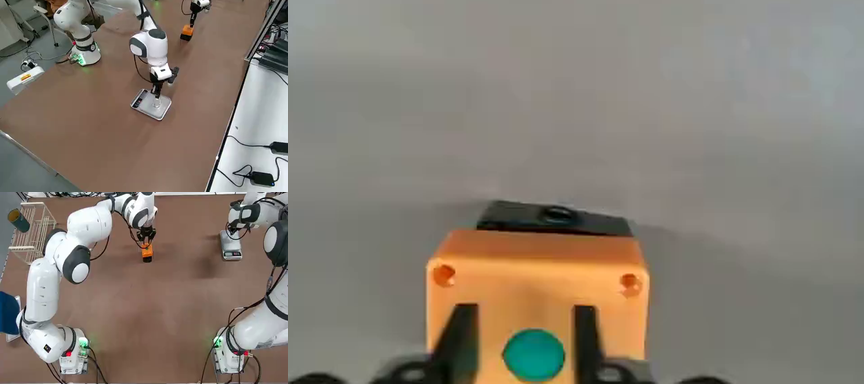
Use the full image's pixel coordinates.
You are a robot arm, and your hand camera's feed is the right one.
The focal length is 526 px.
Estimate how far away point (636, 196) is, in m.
0.255
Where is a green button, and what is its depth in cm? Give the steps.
Pixel: (535, 354)
Endpoints: (534, 329), (534, 383)
Size in the image = 383 - 329 = 54 px
Real size ~ 1.9 cm
Distance = focal length * real size / size in the image = 526 * 1.9 / 54 = 18.5 cm
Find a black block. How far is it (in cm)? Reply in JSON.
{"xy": [553, 217], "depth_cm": 23.9}
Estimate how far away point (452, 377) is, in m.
0.115
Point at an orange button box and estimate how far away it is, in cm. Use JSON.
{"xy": [536, 297], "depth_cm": 17.9}
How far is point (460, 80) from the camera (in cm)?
24.8
